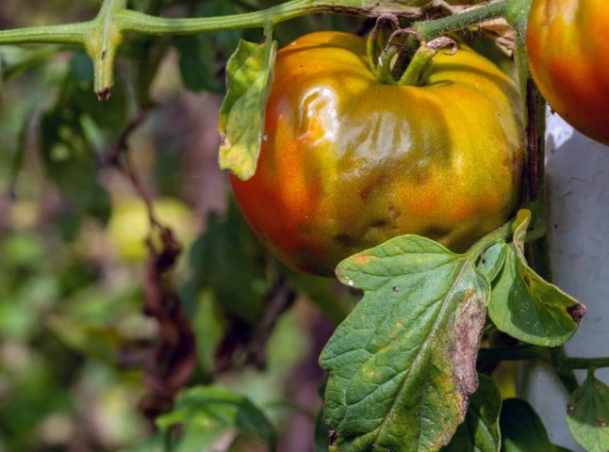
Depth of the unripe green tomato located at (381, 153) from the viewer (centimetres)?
Roughly 38.4 centimeters
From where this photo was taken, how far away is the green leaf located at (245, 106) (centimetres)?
Roughly 38.4 centimeters
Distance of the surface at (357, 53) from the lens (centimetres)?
Roughly 41.9 centimeters
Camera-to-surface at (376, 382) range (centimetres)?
Roughly 37.4 centimeters
